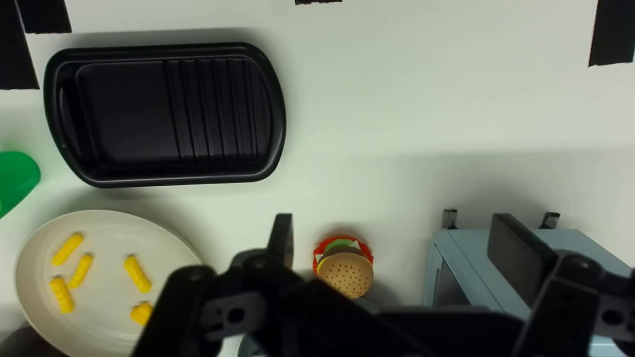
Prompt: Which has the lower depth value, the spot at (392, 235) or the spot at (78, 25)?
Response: the spot at (78, 25)

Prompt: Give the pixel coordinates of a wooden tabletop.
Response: There isn't a wooden tabletop in this view.

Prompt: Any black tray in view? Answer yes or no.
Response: yes

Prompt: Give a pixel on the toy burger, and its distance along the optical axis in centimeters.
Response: (346, 274), 43.2 cm

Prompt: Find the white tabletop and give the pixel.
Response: (377, 114)

